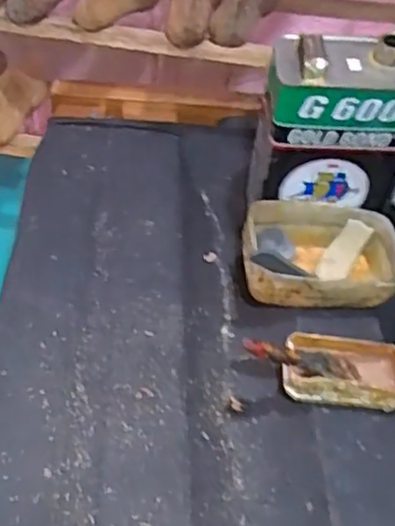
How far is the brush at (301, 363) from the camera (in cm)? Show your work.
Opposite edges: (245, 350), (357, 371)
Actual size across the view: about 11.8 cm
Size in pixels = sqrt((357 - 245)^2 + (371 - 350)^2) = 114 px
Focal length: about 630 px
Depth = focal length * actual size / size in pixels = 630 * 11.8 / 114 = 65.2 cm
